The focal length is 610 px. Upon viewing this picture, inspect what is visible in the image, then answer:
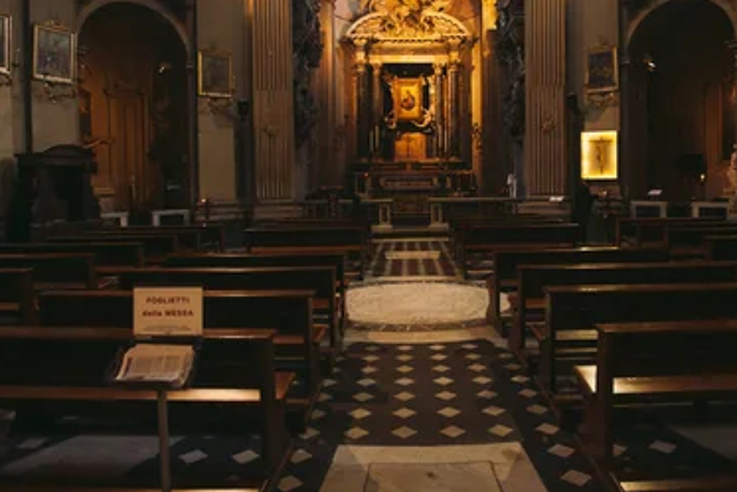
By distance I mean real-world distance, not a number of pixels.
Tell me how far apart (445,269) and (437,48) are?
13.7 metres

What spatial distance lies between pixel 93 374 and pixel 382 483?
1.68 m

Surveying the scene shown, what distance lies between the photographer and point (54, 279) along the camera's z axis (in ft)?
21.4

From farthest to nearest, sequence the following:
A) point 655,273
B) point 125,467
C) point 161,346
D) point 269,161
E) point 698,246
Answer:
point 269,161
point 698,246
point 655,273
point 125,467
point 161,346

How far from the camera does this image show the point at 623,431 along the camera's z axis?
4.11 m

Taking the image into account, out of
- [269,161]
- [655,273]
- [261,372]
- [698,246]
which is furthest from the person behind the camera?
[269,161]

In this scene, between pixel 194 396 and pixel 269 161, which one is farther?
pixel 269 161

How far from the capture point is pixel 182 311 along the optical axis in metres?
2.72

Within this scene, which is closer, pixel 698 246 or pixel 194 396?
pixel 194 396

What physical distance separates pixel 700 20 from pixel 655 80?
1.85 m

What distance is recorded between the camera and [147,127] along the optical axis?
16229 millimetres

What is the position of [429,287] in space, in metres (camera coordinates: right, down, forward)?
(0.97, 0.63, 9.56)

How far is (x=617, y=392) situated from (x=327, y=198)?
50.5 ft

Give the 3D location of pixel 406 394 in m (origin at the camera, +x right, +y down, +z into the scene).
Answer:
(0.33, 1.21, 5.17)

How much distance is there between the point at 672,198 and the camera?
16180 millimetres

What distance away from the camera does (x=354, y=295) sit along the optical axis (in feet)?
30.1

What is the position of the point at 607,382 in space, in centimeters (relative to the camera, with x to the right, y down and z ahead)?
(123, 69, 310)

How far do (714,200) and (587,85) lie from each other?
14.4 ft

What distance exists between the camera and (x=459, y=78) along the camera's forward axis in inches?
886

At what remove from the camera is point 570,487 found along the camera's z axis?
136 inches

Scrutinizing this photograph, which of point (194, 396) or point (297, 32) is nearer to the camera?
point (194, 396)

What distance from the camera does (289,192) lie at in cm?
1542

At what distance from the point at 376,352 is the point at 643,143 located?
1116 cm
